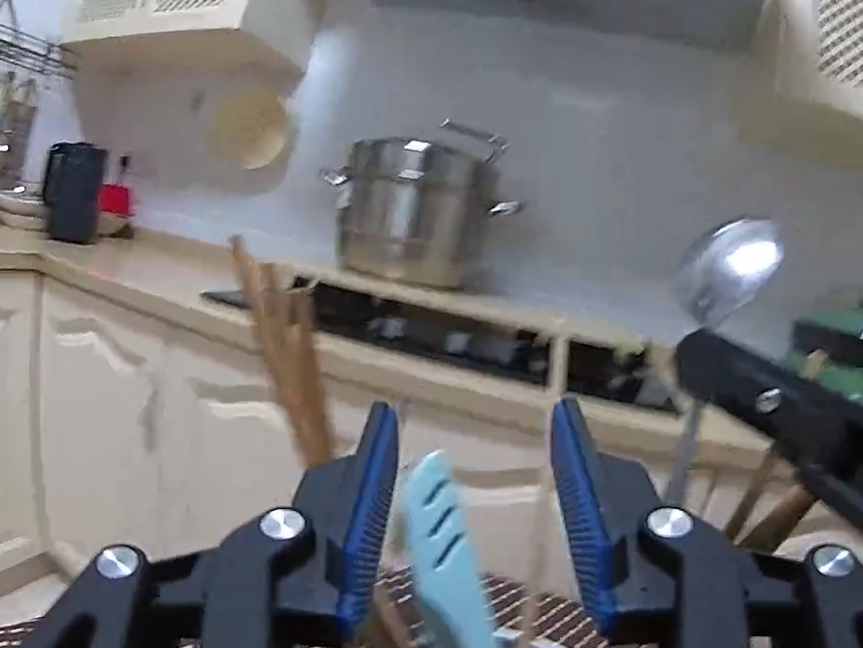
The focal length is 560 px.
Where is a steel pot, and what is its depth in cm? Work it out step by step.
Pixel: (412, 209)
Edges: (337, 231), (494, 193)
Apparent size = sqrt((494 - 337)^2 + (231 - 193)^2) = 162 px
Physical size: about 28.6 cm
Distance = focal length * physical size / apparent size = 560 * 28.6 / 162 = 98.9 cm
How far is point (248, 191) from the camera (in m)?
1.415
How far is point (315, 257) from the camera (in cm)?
136.6
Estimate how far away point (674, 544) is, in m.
0.074
